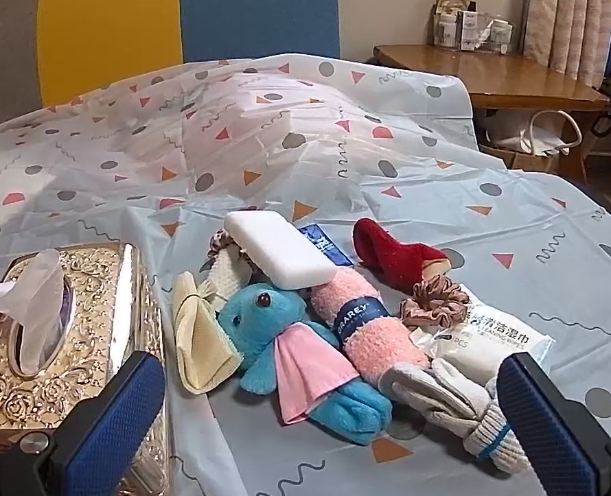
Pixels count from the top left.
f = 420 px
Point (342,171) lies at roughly 520 millimeters from the camera.
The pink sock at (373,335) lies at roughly 305 millimeters from the camera.
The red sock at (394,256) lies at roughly 387 millimeters from the camera.
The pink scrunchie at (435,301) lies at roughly 340 millimeters from the camera.
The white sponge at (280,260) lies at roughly 330 millimeters from the camera.
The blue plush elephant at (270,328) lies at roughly 296 millimeters from the camera.
